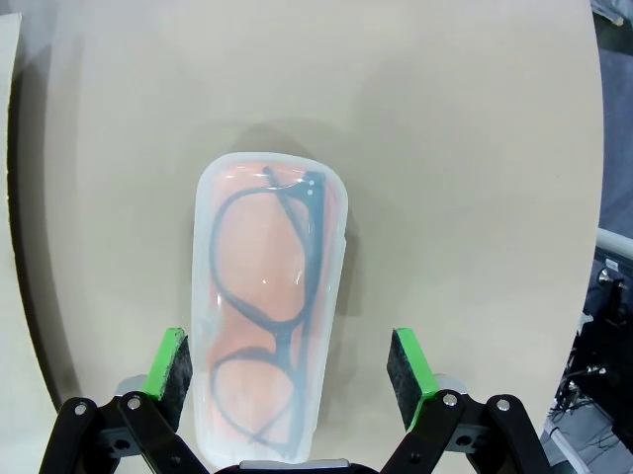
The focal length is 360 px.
1. How far is the point at (22, 108) from where the picture was taken? Use cm.
Roughly 14.2 cm.
2. Next: the point at (465, 397) or the point at (462, 69), which is closer to the camera?
The point at (465, 397).
3. How far does the point at (286, 54) lie from the point of view of this shot? Use cm.
Roughly 14.7 cm.
4. Relative to the camera, is the point at (521, 440) farther off than the point at (418, 292)?
No.
5. From the point at (418, 292), how far is the point at (521, 440)? Use cm.
Roughly 10.4 cm.
6. What's the depth of the point at (132, 286) in this frame? Use cm.
Roughly 16.9 cm.
